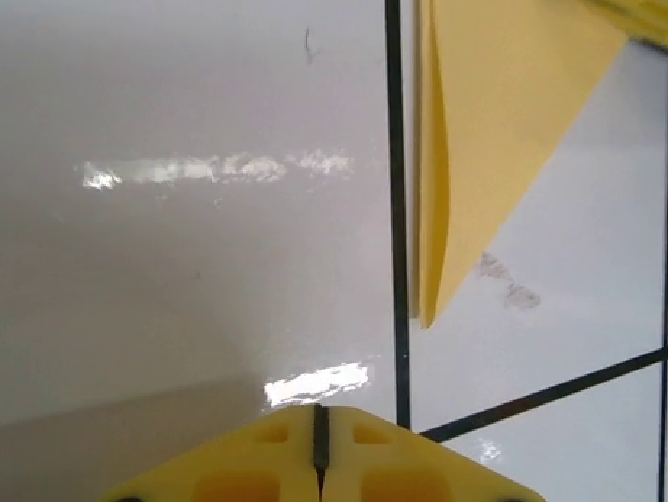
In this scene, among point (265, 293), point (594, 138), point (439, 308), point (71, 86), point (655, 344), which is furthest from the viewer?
point (655, 344)

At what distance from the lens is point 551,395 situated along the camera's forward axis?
5.91 inches

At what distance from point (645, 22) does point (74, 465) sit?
14.6cm

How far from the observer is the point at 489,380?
13.7 cm

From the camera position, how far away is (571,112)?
5.62 inches

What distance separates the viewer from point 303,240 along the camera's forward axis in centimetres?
10.6

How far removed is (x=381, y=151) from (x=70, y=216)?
0.059 meters

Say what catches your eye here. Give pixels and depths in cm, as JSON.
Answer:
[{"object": "paper", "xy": [489, 79], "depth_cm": 12.7}]

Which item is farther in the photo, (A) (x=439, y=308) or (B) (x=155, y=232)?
(A) (x=439, y=308)

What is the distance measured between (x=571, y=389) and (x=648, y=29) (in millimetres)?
91

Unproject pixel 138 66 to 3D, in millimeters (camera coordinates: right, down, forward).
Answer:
(-31, -29, 87)

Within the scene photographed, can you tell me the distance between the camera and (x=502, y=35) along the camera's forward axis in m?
0.128

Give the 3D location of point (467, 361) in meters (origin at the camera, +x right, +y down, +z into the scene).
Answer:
(0.030, 0.025, 0.132)

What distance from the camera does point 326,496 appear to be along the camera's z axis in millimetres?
65

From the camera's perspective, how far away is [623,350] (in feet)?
0.543

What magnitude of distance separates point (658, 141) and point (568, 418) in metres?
0.082

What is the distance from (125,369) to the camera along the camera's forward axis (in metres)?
0.092

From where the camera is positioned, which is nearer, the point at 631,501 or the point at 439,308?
the point at 439,308
